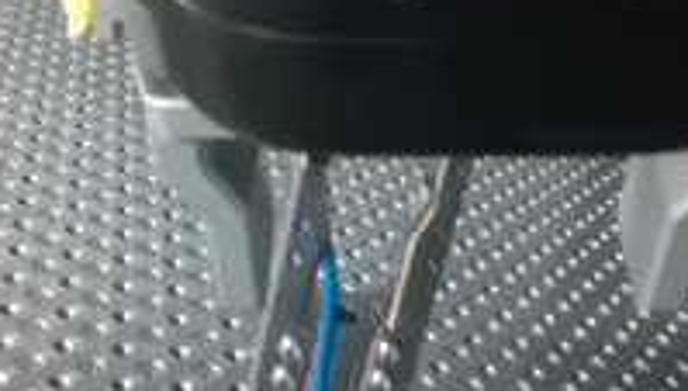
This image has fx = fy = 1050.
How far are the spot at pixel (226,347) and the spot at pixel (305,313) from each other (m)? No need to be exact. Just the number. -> 0.20
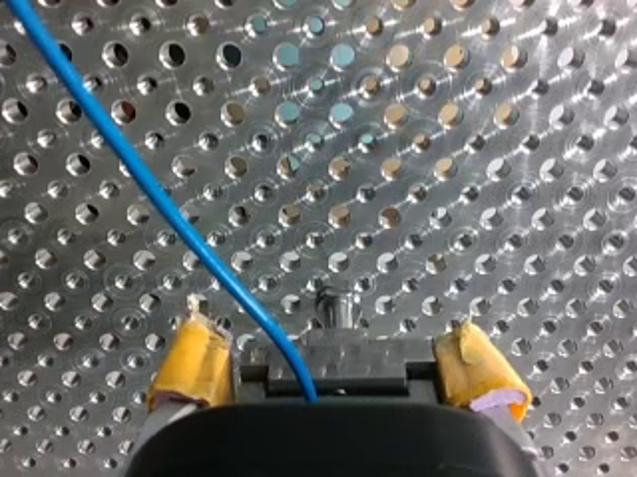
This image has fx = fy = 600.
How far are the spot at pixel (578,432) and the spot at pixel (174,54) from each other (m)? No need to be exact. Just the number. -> 0.24
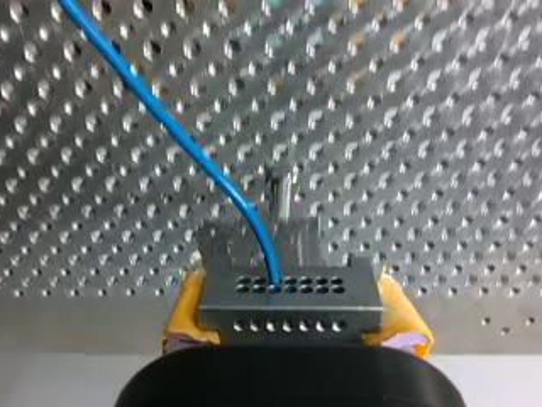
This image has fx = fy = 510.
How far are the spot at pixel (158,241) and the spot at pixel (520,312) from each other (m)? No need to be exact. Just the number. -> 0.25
